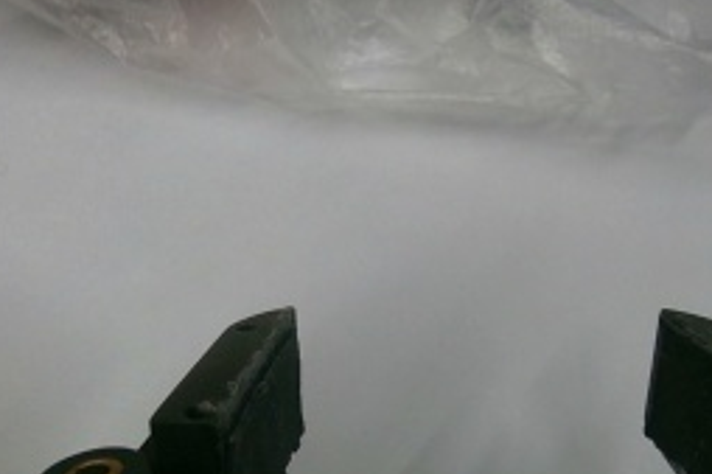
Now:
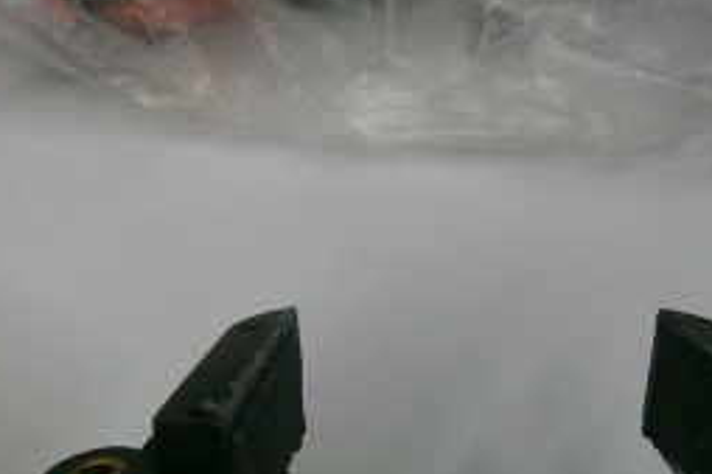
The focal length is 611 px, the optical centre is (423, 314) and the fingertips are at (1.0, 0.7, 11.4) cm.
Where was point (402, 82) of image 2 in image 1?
[391, 41]
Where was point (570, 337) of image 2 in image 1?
[576, 327]
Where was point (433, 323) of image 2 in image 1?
[433, 310]
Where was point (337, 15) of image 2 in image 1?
out of view
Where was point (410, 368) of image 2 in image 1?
[412, 358]
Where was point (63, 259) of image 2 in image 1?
[47, 227]
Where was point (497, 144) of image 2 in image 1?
[493, 114]
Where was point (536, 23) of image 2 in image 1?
out of view
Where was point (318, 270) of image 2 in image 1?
[313, 250]
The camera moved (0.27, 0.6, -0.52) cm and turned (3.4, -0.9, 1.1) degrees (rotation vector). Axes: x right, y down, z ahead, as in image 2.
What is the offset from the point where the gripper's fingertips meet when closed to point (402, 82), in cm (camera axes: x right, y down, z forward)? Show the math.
Match in image 1: (391, 41)
Lens distortion: small
Corrected for the turn = (391, 41) rotated by (-3.4, 0.9, -1.1) degrees = (397, 84)
Disparity in x = 397 - 402 = -5 px, too small to triangulate
Estimated depth ≈ 25.1 cm
Right of the camera = (x - centre x) × depth / focal length = (402 - 423) × 25.1 / 611 = -0.9 cm
Down from the camera = (y - centre y) × depth / focal length = (82 - 314) × 25.1 / 611 = -9.5 cm
Offset = (right, down, depth) - fingertips = (-0.9, -9.5, 25.1) - (1.0, 0.7, 11.4) = (-1.9, -10.2, 13.7) cm
Is that point where the fingertips would close? no
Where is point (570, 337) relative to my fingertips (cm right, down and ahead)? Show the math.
Match in image 1: (576, 327)
Lens distortion: small
Corrected for the turn = (576, 327) rotated by (-3.4, 0.9, -1.1) degrees = (587, 360)
Disparity in y = 360 - 337 = 23 px
Pixels from centre = 360 - 314 = 46 px
Depth = (focal length × move down - pixels from centre × move ahead) / disparity = (611 × 0.6 - 46 × (-0.52)) / 23 = (366.6 - (-23.92)) / 23 = 390.52 / 23 = 17.0 cm
Right of the camera = (x - centre x) × depth / focal length = (570 - 423) × 17.0 / 611 = 4.1 cm
Down from the camera = (y - centre y) × depth / focal length = (337 - 314) × 17.0 / 611 = 0.6 cm
Offset = (right, down, depth) - fingertips = (4.1, 0.6, 17.0) - (1.0, 0.7, 11.4) = (3.1, -0.1, 5.6) cm
Is that point where the fingertips would close? no
